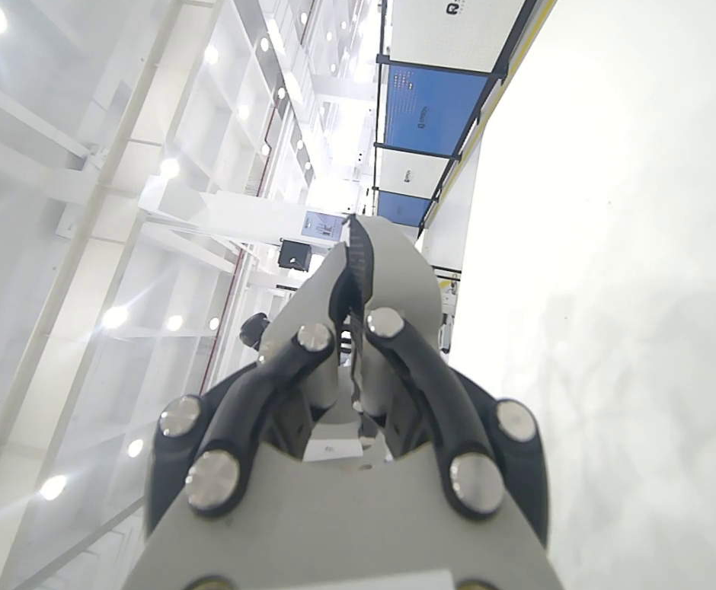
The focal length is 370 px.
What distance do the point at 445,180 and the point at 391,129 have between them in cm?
105.3

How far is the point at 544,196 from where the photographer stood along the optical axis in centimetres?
32.5

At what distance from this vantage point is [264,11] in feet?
21.588

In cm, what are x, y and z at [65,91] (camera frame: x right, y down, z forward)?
(-451.2, -314.8, 477.7)

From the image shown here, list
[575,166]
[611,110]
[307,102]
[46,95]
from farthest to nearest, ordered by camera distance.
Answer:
1. [307,102]
2. [46,95]
3. [575,166]
4. [611,110]

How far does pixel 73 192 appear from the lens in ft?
17.367

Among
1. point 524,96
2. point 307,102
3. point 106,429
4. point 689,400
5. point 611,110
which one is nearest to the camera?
point 689,400

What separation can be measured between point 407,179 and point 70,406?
593.9 cm

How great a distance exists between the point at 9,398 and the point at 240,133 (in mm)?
6268

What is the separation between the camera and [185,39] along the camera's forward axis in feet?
18.351

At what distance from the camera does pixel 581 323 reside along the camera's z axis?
0.244 meters

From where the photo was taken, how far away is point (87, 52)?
488.4cm

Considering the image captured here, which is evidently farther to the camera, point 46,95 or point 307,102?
point 307,102

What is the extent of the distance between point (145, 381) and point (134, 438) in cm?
109.3

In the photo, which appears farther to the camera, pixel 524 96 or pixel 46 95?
pixel 46 95

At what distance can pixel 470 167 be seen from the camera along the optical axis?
301.2cm

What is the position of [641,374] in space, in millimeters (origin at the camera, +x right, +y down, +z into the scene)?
(149, 39, 187)

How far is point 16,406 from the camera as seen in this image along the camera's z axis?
16.672 feet

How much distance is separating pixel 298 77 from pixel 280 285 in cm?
504.7

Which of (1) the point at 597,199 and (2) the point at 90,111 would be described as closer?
(1) the point at 597,199

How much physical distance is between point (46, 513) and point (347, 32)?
1089.6 centimetres

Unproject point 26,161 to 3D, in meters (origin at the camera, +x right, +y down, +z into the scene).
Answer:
(-4.761, -1.943, 4.588)

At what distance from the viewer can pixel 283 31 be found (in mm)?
6945
